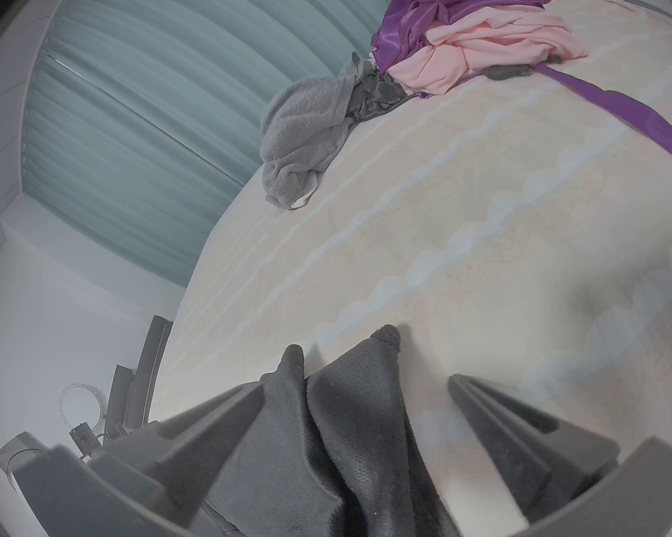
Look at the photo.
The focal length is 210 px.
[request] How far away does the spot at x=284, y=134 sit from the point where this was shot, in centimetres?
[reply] 27.1
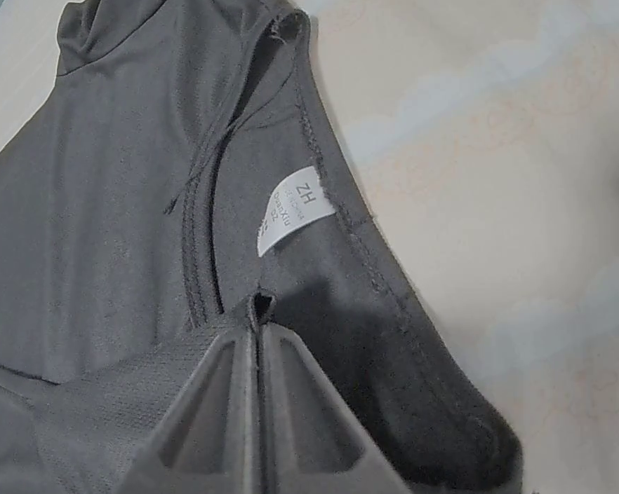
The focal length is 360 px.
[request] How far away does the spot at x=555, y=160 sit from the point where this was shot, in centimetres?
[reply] 9.4
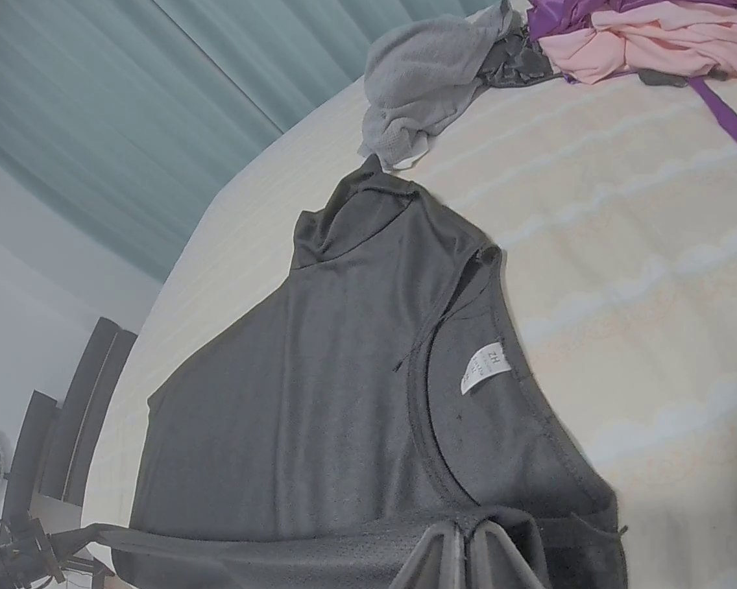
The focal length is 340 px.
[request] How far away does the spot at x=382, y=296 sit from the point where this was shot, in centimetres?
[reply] 27.1
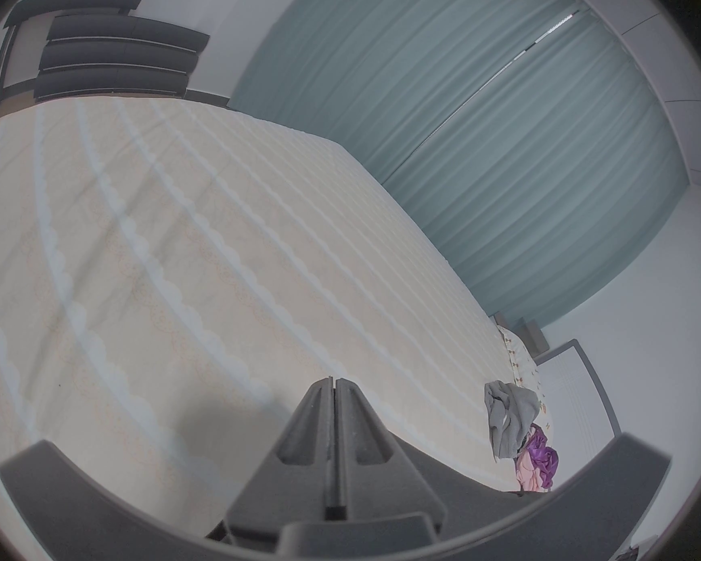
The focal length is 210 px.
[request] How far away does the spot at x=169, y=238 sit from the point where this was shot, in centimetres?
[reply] 16.4
